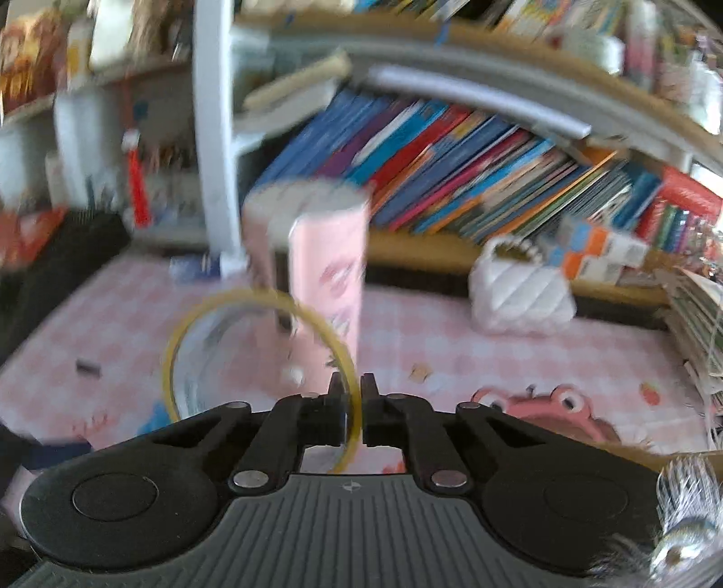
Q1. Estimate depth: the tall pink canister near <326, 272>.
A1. 7.9 in

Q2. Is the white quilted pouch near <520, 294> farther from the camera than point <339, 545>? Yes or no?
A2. yes

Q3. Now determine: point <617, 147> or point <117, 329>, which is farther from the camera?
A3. point <617, 147>

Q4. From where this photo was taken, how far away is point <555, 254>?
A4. 15.6 in

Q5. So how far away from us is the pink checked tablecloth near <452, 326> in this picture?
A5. 14.6 in

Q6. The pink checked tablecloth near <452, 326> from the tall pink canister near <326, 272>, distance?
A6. 8.6 in

